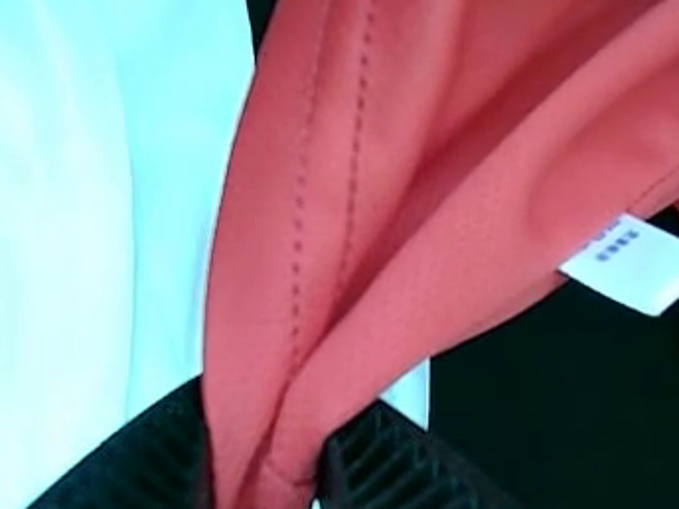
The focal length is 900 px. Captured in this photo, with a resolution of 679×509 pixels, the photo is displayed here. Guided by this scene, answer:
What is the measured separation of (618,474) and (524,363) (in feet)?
0.143

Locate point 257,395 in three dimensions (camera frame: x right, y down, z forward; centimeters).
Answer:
(-1.1, 1.9, 11.9)

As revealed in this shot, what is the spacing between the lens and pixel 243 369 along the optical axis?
0.120 meters

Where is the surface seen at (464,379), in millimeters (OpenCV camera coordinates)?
(34, 34, 244)

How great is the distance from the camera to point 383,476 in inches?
4.17

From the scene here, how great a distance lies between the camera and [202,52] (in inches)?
8.40

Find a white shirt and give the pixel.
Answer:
(4, 192)

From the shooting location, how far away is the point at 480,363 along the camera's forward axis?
0.797 feet

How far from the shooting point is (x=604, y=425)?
24.7 cm

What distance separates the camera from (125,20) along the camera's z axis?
0.211m

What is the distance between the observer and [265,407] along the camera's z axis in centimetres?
12.0

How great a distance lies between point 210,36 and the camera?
0.213 meters

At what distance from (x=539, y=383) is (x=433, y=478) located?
14.7cm
